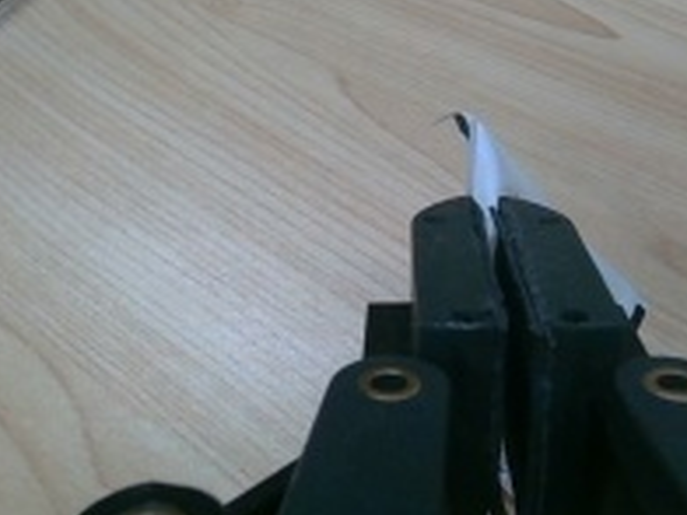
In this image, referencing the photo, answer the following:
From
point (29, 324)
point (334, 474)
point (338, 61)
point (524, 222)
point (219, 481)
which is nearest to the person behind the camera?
point (334, 474)

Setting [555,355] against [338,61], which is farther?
[338,61]

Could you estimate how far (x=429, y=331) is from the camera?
0.079 m

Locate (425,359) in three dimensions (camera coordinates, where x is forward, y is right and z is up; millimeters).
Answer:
(79, 9, -10)

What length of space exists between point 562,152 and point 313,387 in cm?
8.2

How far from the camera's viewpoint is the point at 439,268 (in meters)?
0.090

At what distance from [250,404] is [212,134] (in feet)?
0.238

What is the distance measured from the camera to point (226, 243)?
0.183 metres

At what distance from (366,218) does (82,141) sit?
79mm

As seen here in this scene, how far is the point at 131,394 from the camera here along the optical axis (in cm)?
16.9

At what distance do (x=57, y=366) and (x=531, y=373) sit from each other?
127mm

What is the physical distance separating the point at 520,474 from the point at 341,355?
8.6 cm

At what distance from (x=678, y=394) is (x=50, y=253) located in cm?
15.7

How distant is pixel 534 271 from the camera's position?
87 millimetres

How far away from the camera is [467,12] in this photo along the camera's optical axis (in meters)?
0.207

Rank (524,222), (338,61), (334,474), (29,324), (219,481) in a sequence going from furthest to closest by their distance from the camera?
(338,61)
(29,324)
(219,481)
(524,222)
(334,474)

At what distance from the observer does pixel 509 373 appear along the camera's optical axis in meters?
0.085

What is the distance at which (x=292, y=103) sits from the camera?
200mm

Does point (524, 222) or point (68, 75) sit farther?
point (68, 75)

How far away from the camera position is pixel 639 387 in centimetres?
6.9

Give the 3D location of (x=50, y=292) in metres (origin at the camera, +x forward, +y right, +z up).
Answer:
(0.184, -0.067, -0.008)

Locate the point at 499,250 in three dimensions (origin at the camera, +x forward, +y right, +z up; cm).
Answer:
(10.0, 2.1, 0.1)
